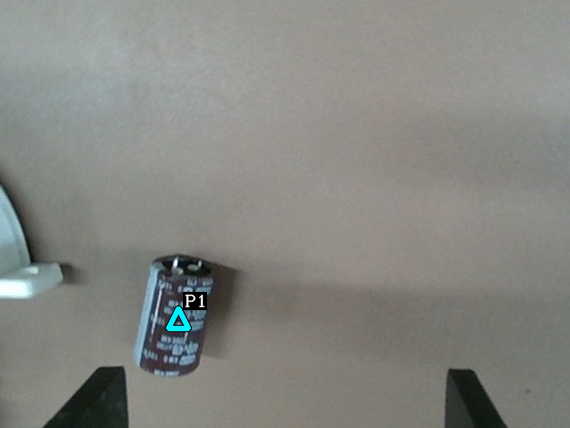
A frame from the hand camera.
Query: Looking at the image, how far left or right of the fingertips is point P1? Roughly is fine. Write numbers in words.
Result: left by two inches
